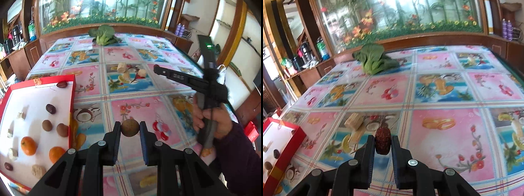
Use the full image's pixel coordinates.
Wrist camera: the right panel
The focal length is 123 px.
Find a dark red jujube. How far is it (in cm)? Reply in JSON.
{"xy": [383, 141], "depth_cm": 11.6}
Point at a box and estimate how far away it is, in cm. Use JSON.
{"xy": [284, 151], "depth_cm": 17.9}
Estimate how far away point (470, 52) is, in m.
0.340
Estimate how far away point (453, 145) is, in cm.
14.1
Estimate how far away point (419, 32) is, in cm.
100.3
